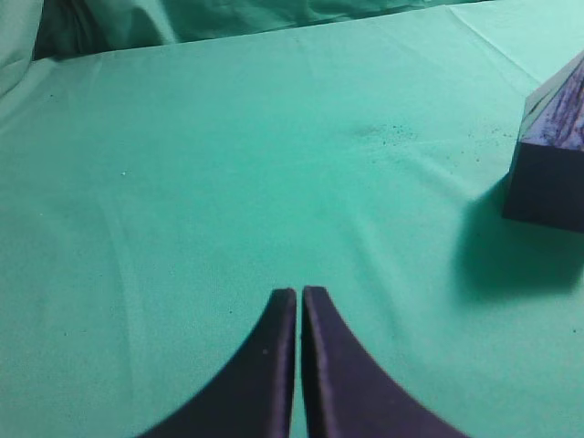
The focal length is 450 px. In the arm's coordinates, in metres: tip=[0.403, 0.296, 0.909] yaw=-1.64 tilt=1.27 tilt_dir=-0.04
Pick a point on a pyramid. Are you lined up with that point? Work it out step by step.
Pyramid: at (561, 109)
Where the gripper would land, going straight down: below the image
Gap right in the image ~ 0.167 m
Gap up in the image ~ 0.196 m
Image right, in the arm's axes = (cos(yaw), sin(yaw)) = (cos(-1.64), sin(-1.64)) = (-0.069, -0.998)
Image up, in the arm's axes = (-sin(yaw), cos(yaw)) = (0.998, -0.069)
Move = gap right * image right + gap up * image up = 0.167 * (-0.069, -0.998) + 0.196 * (0.998, -0.069) = (0.184, -0.180) m
Goal = tip + move = (0.403, 0.296) + (0.184, -0.180) = (0.587, 0.116) m
Length of the move = sqrt(0.184**2 + (-0.180)**2) = 0.257 m
Lined up (within 0.02 m)? 0.257 >= 0.02, so no
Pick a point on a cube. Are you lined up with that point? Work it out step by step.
Cube: at (549, 187)
Where the gripper would land, going straight down: below the image
Gap right in the image ~ 0.156 m
Gap up in the image ~ 0.164 m
Image right, in the arm's axes = (cos(yaw), sin(yaw)) = (cos(-1.64), sin(-1.64)) = (-0.069, -0.998)
Image up, in the arm's axes = (-sin(yaw), cos(yaw)) = (0.998, -0.069)
Move = gap right * image right + gap up * image up = 0.156 * (-0.069, -0.998) + 0.164 * (0.998, -0.069) = (0.153, -0.167) m
Goal = tip + move = (0.403, 0.296) + (0.153, -0.167) = (0.556, 0.129) m
Length of the move = sqrt(0.153**2 + (-0.167)**2) = 0.226 m
Lined up (within 0.02 m)? 0.226 >= 0.02, so no
